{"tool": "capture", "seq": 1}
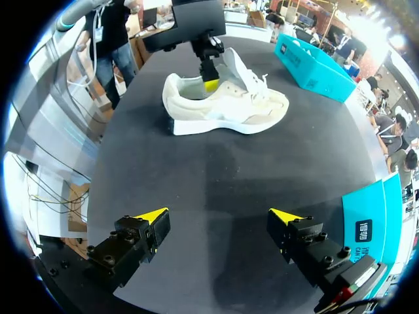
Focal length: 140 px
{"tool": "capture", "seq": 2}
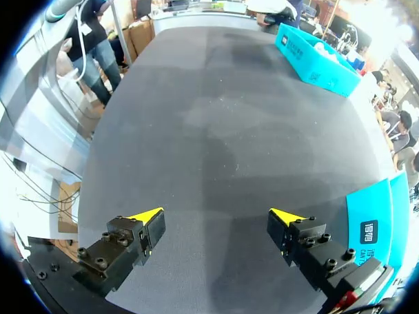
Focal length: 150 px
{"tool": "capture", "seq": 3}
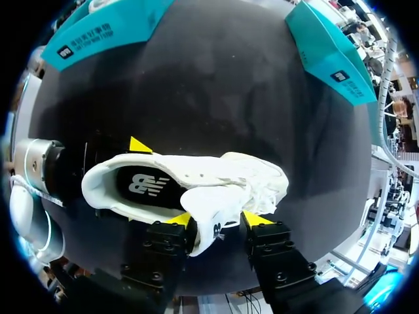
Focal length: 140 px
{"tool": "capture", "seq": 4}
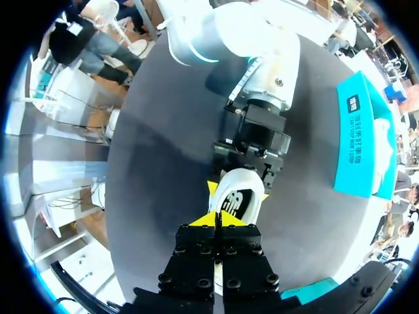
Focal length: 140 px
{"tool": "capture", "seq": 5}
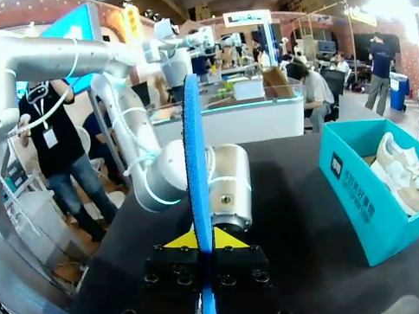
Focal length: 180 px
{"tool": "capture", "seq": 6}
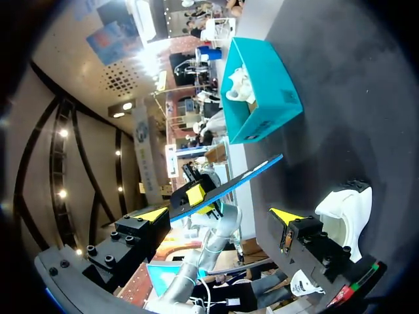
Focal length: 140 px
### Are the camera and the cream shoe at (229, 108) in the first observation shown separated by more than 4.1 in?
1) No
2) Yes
2

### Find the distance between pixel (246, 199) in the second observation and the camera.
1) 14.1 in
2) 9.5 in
2

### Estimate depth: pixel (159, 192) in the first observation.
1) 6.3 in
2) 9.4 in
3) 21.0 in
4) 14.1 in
2

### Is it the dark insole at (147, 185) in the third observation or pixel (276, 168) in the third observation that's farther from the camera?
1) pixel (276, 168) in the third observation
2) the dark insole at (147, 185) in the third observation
1

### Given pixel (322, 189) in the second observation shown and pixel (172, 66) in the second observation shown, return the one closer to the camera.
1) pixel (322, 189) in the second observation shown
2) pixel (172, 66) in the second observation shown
1

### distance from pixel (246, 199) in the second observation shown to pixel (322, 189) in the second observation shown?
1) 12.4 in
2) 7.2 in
2

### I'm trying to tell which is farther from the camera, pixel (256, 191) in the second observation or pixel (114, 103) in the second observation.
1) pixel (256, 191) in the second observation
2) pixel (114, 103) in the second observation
2

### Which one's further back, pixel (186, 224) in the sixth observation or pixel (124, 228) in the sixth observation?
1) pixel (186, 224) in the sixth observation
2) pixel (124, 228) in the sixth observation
1

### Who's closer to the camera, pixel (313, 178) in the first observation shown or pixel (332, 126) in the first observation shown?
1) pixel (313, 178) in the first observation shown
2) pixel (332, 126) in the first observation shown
1

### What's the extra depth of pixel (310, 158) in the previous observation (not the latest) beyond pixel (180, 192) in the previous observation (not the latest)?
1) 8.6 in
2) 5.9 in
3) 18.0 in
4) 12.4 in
1

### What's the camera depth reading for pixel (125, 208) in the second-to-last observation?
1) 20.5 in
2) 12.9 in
1

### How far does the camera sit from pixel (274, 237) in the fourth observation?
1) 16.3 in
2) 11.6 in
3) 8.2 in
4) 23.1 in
2

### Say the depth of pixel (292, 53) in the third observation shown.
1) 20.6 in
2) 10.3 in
2

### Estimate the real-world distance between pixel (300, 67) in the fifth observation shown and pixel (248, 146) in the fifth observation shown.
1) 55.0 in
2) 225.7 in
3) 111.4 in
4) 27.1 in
1

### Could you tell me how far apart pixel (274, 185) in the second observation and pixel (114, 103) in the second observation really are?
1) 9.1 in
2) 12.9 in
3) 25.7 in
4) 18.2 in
4

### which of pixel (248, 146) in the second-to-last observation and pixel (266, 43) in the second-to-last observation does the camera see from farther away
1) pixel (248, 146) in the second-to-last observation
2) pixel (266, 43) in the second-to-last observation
2

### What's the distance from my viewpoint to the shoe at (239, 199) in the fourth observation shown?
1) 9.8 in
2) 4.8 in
1

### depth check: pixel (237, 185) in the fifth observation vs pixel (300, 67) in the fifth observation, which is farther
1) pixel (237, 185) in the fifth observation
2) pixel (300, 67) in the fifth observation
2

